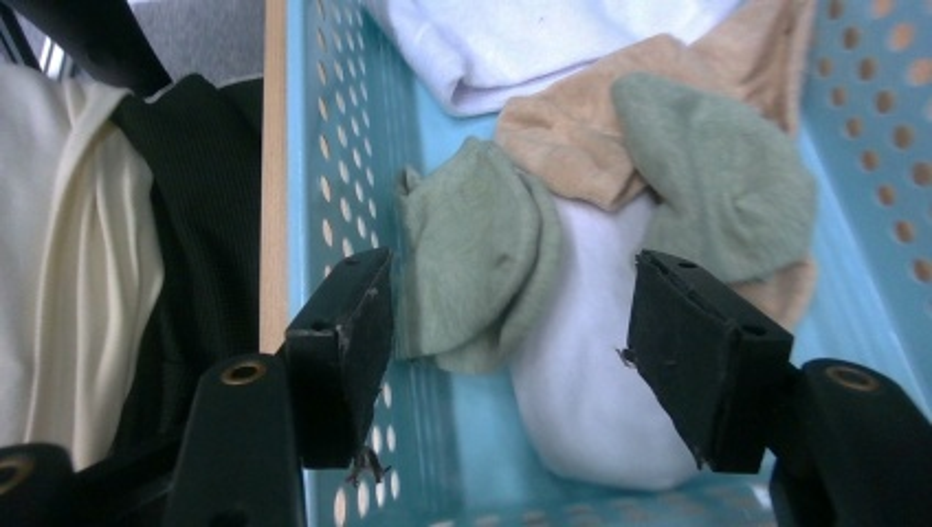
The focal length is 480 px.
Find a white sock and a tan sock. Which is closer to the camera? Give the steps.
White sock: at (583, 385), depth ≈ 16.2 cm
Tan sock: at (572, 132), depth ≈ 20.4 cm
Depths: 16.2 < 20.4
Answer: white sock
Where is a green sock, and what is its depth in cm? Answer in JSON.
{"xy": [473, 258], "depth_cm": 16.8}
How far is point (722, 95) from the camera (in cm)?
18.4
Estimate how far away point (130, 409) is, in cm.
21.2
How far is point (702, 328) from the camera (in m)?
0.076
